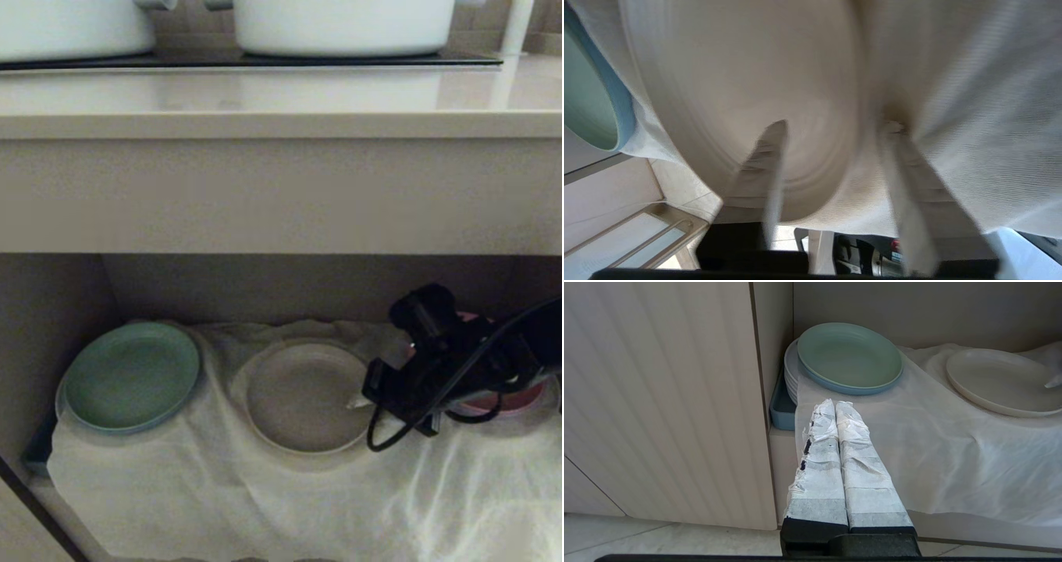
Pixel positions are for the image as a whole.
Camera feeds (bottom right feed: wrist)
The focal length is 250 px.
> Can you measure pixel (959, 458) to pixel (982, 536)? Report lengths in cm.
around 43.1 centimeters
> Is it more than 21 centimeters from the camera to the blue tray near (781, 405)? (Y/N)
Y
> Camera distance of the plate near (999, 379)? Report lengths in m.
around 0.462 meters
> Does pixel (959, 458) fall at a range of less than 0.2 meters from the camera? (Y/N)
N
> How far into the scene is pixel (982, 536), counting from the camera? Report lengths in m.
around 0.670 meters
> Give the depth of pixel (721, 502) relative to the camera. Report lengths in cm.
around 52.0 centimeters
